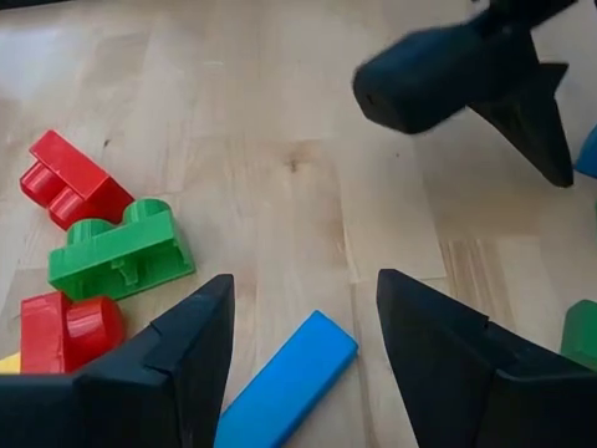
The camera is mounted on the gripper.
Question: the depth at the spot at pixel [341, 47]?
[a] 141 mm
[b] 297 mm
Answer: b

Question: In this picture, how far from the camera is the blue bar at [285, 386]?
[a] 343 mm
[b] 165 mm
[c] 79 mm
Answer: b

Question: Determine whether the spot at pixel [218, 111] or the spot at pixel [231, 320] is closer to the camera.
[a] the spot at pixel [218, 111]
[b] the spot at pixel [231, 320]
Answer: b

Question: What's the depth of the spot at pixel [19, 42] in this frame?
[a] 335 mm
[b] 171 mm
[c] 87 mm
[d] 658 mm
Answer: a

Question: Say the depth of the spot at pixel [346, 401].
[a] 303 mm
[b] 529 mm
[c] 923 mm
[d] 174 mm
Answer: d

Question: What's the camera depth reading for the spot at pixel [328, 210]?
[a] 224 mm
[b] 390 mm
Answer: a

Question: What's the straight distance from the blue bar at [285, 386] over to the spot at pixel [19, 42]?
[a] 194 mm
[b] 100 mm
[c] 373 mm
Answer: c

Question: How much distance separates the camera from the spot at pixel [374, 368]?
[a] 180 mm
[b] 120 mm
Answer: a

